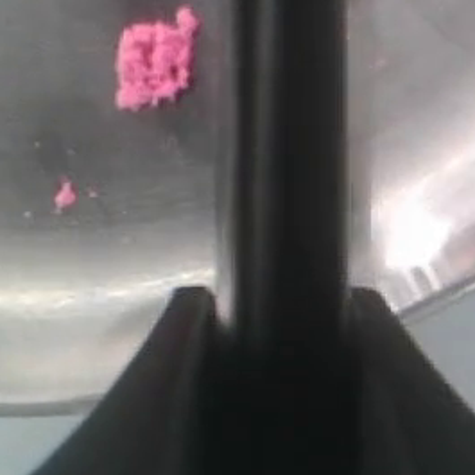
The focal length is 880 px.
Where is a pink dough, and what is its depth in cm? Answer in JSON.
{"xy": [155, 51], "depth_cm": 14.6}
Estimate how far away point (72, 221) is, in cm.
15.2
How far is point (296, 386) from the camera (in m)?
0.106
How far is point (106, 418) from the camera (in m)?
0.086
